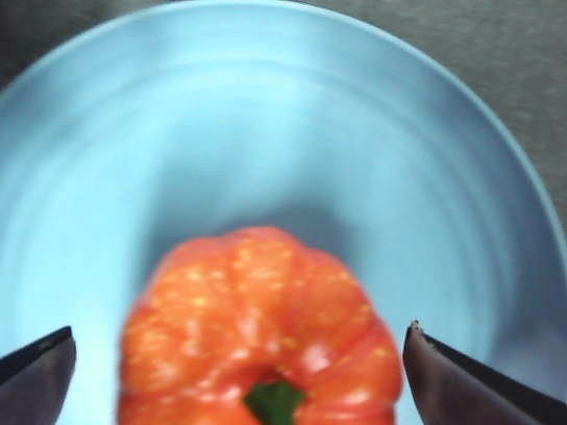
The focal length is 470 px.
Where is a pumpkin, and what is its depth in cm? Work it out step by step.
Pixel: (260, 345)
Edges: (121, 363), (399, 363)
Span in pixels = 399 - 121 = 278 px
Real span ≈ 6.8 cm
Distance from the camera = focal length · real span / span in pixels = 470 · 6.8 / 278 = 11.5 cm
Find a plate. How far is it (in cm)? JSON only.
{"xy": [214, 136], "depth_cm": 16.5}
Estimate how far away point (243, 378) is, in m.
0.107
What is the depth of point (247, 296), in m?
0.109
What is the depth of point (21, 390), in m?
0.100
